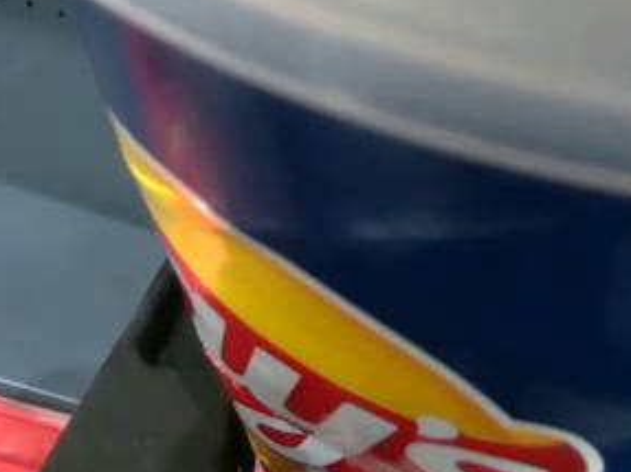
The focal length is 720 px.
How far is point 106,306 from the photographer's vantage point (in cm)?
38.6

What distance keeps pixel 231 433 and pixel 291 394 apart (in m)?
0.02

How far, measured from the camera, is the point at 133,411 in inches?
3.28

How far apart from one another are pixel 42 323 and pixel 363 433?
33.3 centimetres

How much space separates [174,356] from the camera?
0.09 metres

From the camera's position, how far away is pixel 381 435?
0.212 ft

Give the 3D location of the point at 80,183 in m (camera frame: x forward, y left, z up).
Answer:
(0.434, 0.138, 0.032)

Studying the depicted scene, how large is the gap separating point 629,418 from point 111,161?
42.8 cm

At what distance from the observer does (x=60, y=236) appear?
1.329ft

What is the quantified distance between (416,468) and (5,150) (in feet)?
1.36

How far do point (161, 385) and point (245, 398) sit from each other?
1.9 centimetres

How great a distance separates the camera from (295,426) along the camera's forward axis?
0.227 feet

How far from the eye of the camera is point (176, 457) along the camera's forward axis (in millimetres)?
79

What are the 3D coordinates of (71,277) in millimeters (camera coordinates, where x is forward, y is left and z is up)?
(391, 127, -21)

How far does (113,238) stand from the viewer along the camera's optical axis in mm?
416

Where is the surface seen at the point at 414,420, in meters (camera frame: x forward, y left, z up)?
(0.061, -0.008, -0.015)

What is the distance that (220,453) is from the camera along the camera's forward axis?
79mm
